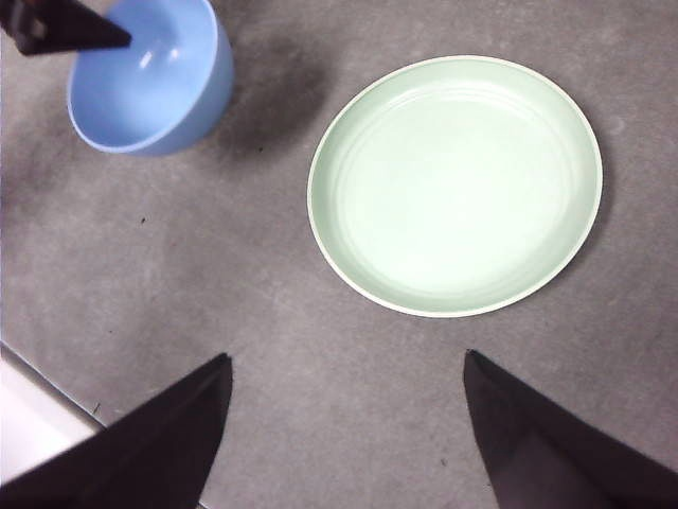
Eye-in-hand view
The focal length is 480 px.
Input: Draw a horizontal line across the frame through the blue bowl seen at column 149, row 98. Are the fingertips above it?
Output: No.
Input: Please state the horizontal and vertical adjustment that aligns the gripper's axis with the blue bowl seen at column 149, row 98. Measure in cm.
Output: To line the gripper up with the blue bowl seen at column 149, row 98 in its own frame, it should move 16.4 cm to the left and 4.8 cm up.
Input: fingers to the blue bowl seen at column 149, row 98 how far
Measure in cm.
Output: Around 35.8 cm to the blue bowl seen at column 149, row 98.
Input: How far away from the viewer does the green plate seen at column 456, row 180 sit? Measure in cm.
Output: It's 35.3 cm away.
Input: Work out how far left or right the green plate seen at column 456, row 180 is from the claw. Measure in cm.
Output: 8.0 cm to the right, approximately.
